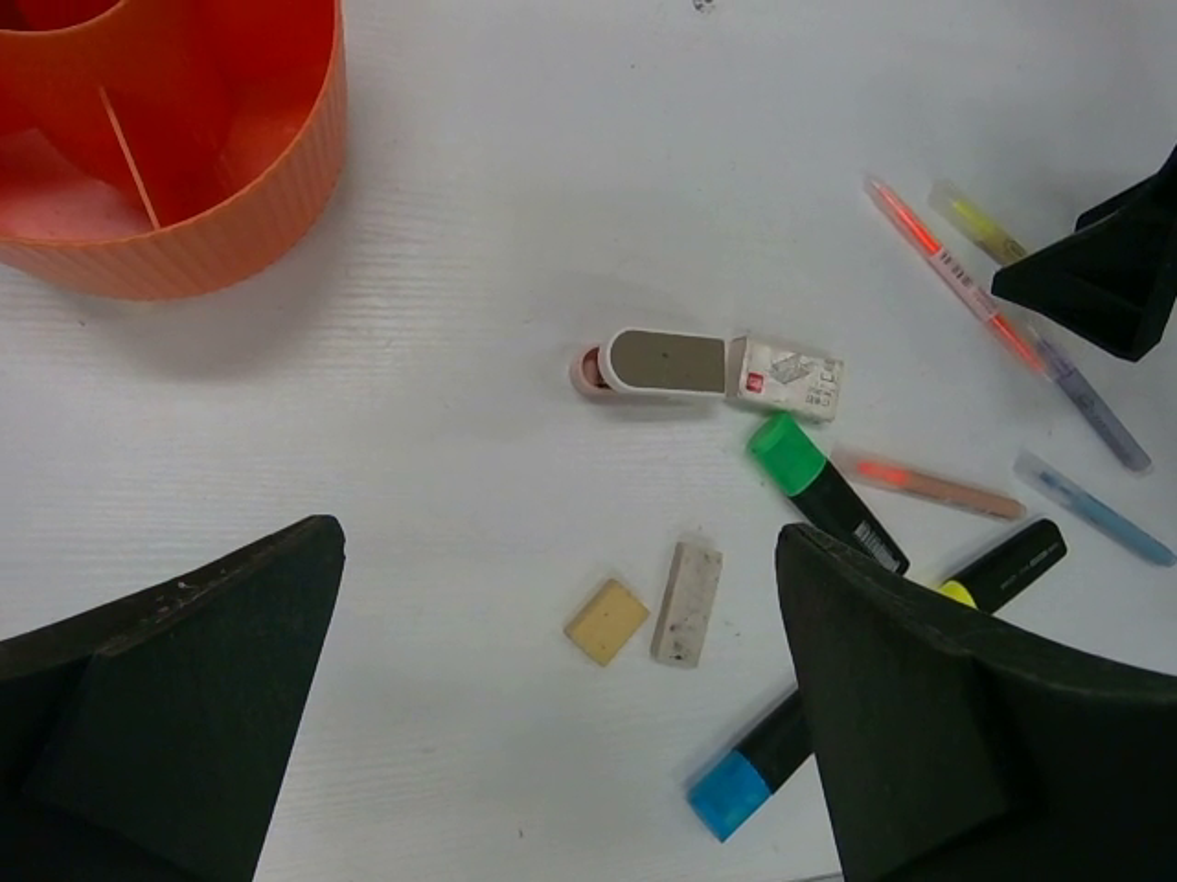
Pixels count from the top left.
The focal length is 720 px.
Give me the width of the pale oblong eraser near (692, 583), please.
2.2 centimeters
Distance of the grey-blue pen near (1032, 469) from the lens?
39.2 centimeters
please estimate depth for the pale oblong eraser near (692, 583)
32.5 centimeters
